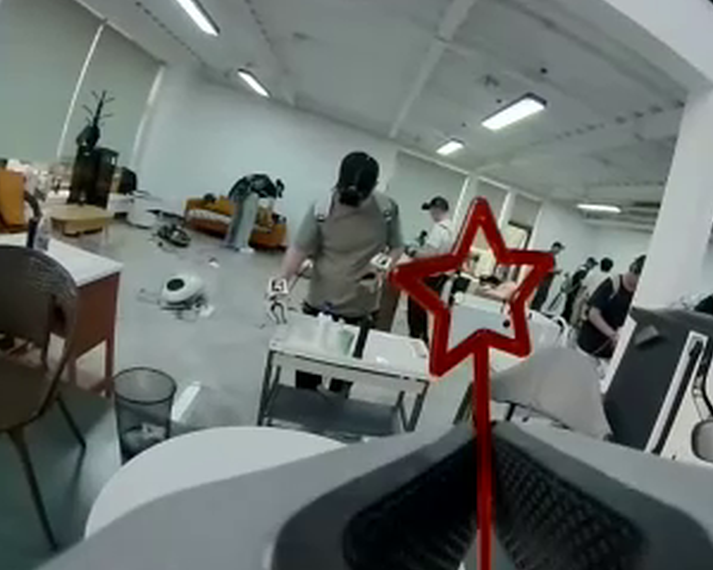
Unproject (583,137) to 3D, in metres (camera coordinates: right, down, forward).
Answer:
(2.344, -1.607, 3.088)

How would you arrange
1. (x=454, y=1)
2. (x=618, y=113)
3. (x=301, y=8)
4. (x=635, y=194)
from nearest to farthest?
1. (x=454, y=1)
2. (x=618, y=113)
3. (x=301, y=8)
4. (x=635, y=194)

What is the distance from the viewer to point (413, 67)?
11.019 feet

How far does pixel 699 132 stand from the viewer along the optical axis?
1.250 meters

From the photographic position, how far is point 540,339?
13.586 ft

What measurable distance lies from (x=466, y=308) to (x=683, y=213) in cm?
284.6

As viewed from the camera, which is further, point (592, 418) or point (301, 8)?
point (301, 8)

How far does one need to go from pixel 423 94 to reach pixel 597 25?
3002 millimetres

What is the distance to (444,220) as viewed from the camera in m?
3.592

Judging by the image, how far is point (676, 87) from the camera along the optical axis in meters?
1.622

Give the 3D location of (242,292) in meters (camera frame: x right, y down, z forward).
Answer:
(-1.299, 0.090, 4.284)

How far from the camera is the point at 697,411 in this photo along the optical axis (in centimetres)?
78.6

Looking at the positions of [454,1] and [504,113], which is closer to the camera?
[454,1]

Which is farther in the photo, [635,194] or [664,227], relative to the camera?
[635,194]

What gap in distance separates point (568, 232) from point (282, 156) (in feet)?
14.709

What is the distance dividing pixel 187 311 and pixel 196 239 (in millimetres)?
2856

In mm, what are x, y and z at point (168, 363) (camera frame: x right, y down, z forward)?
(-1300, 538, 2529)

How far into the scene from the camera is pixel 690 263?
4.387ft

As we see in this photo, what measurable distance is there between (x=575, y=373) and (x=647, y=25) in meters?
1.753

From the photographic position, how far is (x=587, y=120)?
2.830m

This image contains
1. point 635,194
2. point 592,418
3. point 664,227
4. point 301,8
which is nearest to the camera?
point 592,418

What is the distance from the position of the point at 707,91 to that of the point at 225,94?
6054 mm

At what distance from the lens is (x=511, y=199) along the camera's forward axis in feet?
15.163
